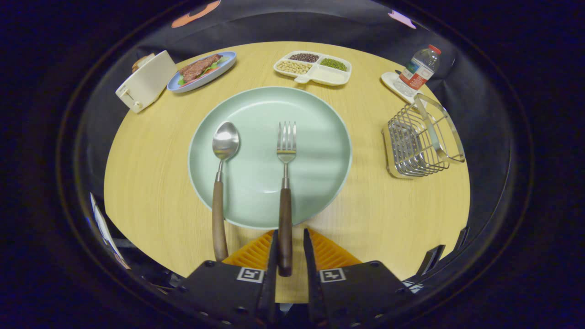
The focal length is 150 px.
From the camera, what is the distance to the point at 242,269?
0.063m

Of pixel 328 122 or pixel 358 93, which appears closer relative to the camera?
pixel 328 122

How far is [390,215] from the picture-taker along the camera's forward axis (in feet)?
0.535

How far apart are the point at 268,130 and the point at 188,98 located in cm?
23.3

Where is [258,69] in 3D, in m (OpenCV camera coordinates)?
(-0.087, -0.263, 0.257)

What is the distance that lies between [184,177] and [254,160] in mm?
116

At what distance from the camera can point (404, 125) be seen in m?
0.152

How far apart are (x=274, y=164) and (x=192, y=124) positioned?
17.9cm

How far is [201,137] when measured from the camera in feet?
0.551

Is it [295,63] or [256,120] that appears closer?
[256,120]

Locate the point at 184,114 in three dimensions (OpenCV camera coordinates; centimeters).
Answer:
(-22.4, -12.3, 20.8)

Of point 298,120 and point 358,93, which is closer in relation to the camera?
point 298,120

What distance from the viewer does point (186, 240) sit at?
139 millimetres

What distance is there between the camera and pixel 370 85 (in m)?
0.253

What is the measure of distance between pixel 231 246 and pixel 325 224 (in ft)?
0.397

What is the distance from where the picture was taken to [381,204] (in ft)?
0.553

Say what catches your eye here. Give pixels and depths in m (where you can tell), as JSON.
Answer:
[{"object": "table", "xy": [151, 183]}, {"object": "fork", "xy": [285, 183], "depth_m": 0.158}]

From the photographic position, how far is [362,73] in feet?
0.892
